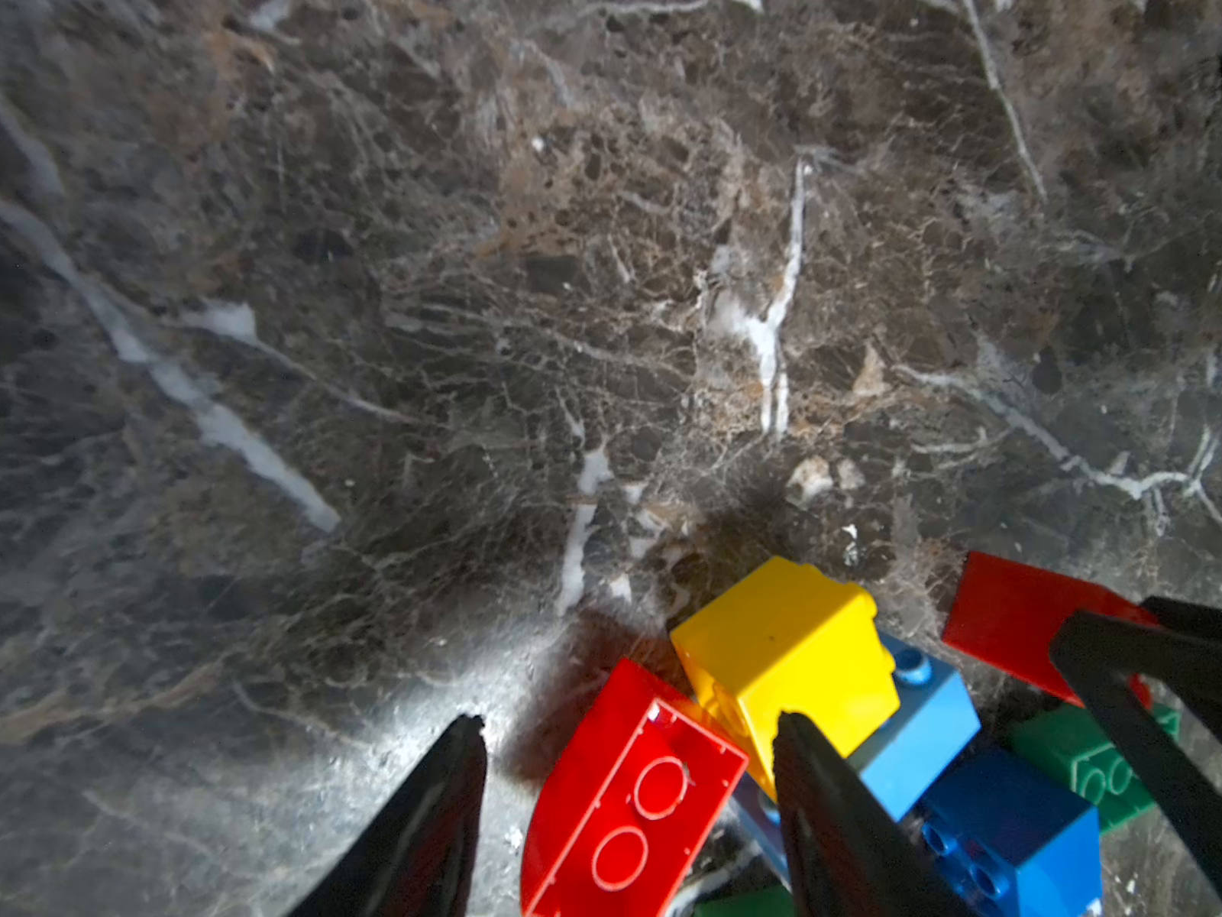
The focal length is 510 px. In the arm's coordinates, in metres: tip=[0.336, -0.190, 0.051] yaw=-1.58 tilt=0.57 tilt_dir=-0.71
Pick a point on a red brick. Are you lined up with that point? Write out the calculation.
Red brick: at (631, 793)
Going straight down, the gripper lands at: (568, 657)
Gap right in the image ≈ 0.008 m
Gap up in the image ≈ -0.022 m
Image right, in the arm's axes = (cos(yaw), sin(yaw)) = (cos(-1.58), sin(-1.58)) = (-0.009, -1.000)
Image up, in the arm's axes = (-sin(yaw), cos(yaw)) = (1.000, -0.009)
Move = gap right × image right + gap up × image up = 0.008 × (-0.009, -1.000) + (-0.022) × (1.000, -0.009) = (-0.022, -0.008) m
Goal = tip + move = (0.336, -0.190) + (-0.022, -0.008) = (0.314, -0.198) m
Distance to move = √((-0.022)² + (-0.008)²) = 0.023 m
Lined up (within 0.02 m)? 0.023 ≥ 0.02, so no
